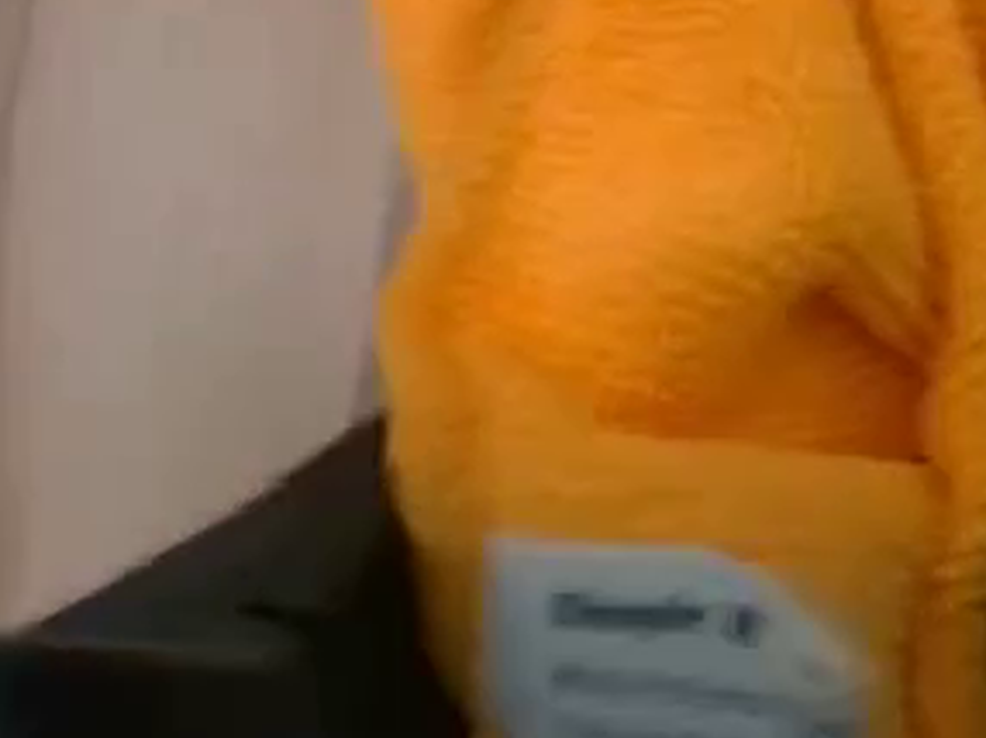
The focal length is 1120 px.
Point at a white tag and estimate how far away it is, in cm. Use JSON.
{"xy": [673, 694], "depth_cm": 7.5}
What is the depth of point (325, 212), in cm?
10.8
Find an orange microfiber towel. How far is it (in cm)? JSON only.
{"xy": [904, 91], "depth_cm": 8.4}
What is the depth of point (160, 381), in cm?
10.9
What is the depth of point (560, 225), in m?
0.081
